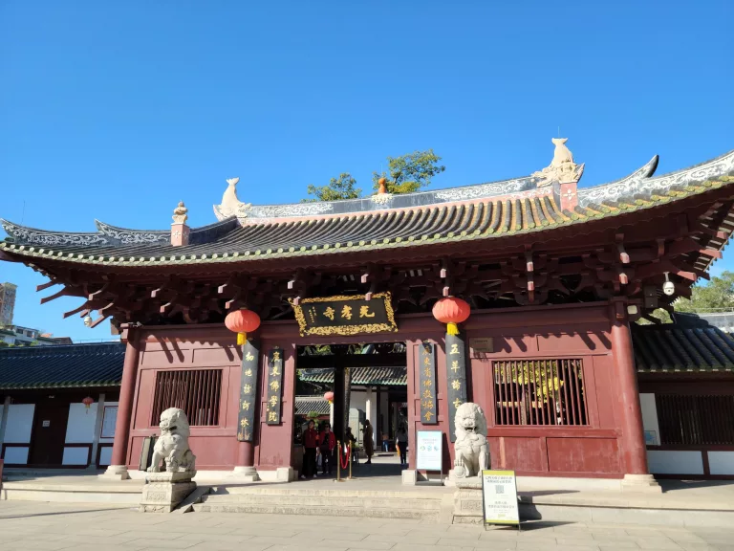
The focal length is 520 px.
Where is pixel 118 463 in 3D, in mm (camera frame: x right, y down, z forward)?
(-5223, 3940, 10875)

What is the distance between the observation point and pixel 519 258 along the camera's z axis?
9227 millimetres

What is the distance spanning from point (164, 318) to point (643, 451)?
9904mm

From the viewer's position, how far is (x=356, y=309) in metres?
10.3

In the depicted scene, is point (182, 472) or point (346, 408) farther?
point (346, 408)

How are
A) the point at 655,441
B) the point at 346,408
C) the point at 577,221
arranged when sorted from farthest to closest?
the point at 346,408
the point at 655,441
the point at 577,221

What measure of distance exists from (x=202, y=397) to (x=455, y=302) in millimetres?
5846

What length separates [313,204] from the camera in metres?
14.5

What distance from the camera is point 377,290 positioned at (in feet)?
33.2

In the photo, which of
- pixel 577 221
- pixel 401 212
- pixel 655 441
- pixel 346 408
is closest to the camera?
pixel 577 221

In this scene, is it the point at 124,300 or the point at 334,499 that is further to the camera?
the point at 124,300

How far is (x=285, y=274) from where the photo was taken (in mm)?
10422

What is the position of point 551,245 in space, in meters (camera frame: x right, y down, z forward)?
(3.16, -0.51, 8.86)

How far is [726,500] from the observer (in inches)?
293

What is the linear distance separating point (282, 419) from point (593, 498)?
578 cm

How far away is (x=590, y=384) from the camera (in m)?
9.20

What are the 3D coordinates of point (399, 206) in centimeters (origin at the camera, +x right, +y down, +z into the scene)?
(86, -185, 1385)

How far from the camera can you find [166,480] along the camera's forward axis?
841 centimetres

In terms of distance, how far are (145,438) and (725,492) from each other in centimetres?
1044

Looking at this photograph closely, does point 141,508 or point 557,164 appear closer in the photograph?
point 141,508

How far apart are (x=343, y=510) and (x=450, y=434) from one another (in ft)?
7.90

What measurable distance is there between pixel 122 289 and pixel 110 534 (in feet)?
19.0

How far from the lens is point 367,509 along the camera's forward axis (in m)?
8.01
